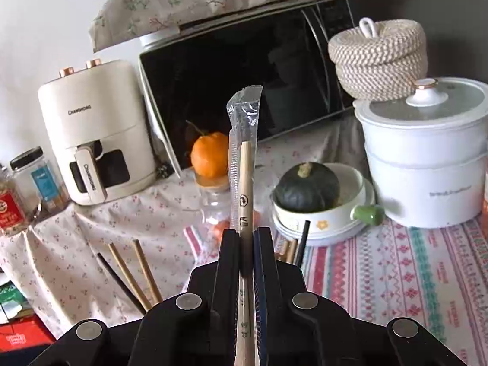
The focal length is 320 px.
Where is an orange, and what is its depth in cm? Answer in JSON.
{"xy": [210, 149], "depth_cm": 50.4}
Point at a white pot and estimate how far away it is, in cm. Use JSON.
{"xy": [426, 141], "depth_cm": 35.9}
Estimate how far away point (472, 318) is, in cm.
25.6
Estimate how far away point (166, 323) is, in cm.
6.8
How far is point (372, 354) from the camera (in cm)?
6.2
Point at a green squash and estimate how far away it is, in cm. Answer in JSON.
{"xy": [310, 188], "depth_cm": 46.9}
